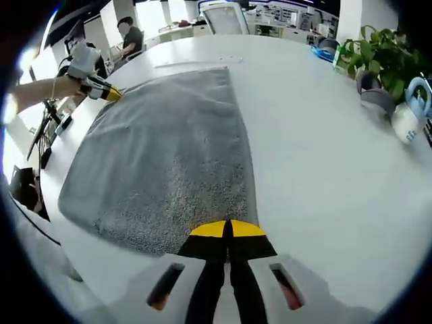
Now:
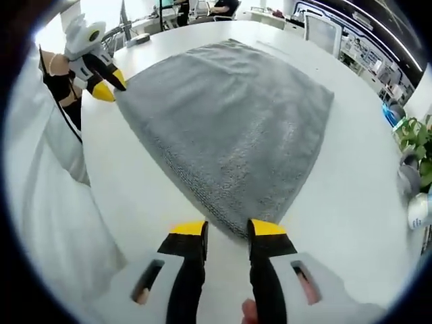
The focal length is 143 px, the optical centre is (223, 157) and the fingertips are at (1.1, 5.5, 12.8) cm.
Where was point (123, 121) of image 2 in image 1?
[85, 234]
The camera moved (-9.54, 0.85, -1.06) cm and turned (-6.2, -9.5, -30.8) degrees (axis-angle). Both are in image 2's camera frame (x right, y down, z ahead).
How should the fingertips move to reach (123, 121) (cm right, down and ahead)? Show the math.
In image 1: (85, 234)
Lens distortion: too large to triangulate
Estimated depth ≈ 17.0 cm
Right of the camera ≈ -15.0 cm
Down from the camera ≈ -5.4 cm
Offset = (right, down, depth) - fingertips = (-15.0, -5.4, 17.0) - (1.1, 5.5, 12.8) = (-16.1, -10.9, 4.2) cm
If I closed now, would that point be between the fingertips? no
